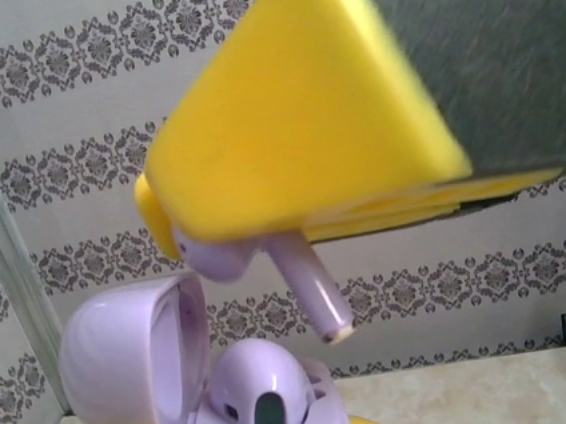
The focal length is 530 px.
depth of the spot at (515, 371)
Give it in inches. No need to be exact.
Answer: About 24 in.
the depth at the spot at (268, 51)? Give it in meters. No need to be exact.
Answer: About 0.07 m.
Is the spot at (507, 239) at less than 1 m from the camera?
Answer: Yes.
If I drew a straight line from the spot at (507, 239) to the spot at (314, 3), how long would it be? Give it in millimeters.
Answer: About 659 mm.
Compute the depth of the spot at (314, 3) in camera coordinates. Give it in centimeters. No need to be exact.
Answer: About 6 cm.
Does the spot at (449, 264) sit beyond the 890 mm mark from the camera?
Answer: No.
